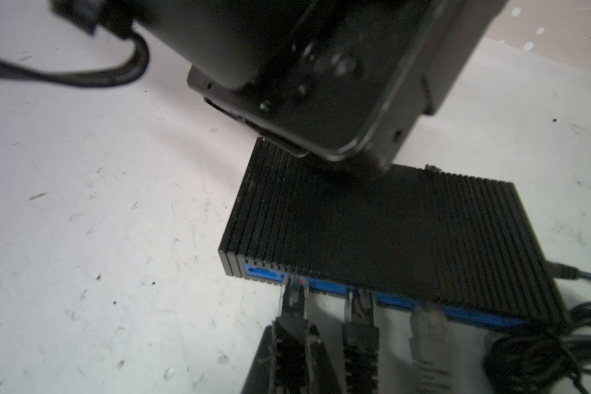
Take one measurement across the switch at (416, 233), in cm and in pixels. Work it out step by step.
Physical span: about 14.4 cm
Opposite edges: (234, 205), (542, 253)
Span in the image = sqrt((542 - 234)^2 + (253 - 205)^2) = 312 px
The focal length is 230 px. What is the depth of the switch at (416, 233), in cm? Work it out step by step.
Distance from the camera = focal length * physical span / span in the image = 230 * 14.4 / 312 = 10.6 cm
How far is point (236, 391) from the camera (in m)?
0.093
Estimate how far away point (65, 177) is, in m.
0.140
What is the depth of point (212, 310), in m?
0.108
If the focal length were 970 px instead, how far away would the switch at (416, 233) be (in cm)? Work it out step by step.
Distance from the camera = focal length * physical span / span in the image = 970 * 14.4 / 312 = 44.8 cm
